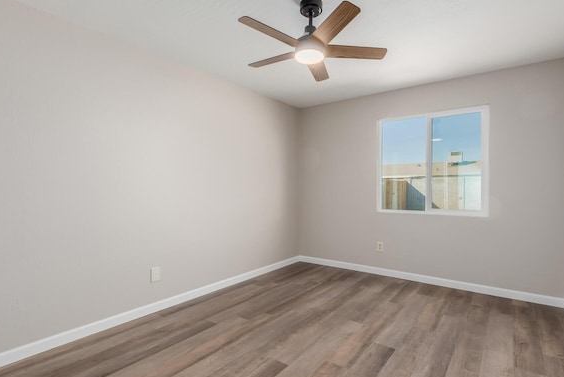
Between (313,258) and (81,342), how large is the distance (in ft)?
9.93

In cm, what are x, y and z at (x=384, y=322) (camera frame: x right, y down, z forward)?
(88, 115, 248)

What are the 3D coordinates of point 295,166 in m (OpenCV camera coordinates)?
(0.22, -0.34, 4.60)

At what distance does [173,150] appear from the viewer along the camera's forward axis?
2.96 m

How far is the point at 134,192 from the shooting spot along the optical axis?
105 inches

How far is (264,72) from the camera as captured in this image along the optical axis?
3242mm

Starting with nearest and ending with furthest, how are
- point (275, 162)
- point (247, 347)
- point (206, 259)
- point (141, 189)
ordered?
point (247, 347), point (141, 189), point (206, 259), point (275, 162)

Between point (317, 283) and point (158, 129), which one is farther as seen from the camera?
point (317, 283)

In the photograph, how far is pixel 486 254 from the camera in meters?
3.12

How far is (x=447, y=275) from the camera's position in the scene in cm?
336

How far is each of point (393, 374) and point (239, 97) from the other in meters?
3.19

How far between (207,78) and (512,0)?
269 cm

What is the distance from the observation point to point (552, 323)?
240cm

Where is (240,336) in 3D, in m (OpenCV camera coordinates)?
(-0.32, 1.16, 2.28)

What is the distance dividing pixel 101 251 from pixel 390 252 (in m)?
3.19

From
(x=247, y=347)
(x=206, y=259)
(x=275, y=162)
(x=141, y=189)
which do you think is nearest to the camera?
(x=247, y=347)

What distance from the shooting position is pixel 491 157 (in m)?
3.10

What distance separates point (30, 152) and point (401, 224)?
370 centimetres

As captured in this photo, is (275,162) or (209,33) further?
(275,162)

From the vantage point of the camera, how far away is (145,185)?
2742 millimetres

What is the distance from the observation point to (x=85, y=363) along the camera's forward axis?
1.96 m

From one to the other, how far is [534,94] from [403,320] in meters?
2.56
